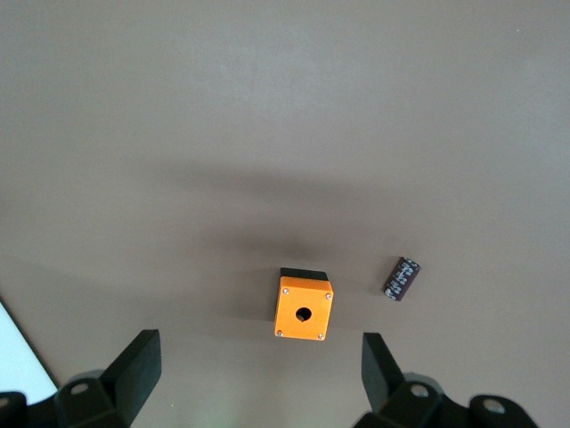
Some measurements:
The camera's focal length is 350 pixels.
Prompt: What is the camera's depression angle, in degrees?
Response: ~74°

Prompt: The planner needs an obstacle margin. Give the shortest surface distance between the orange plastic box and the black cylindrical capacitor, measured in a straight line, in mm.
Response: ~90mm

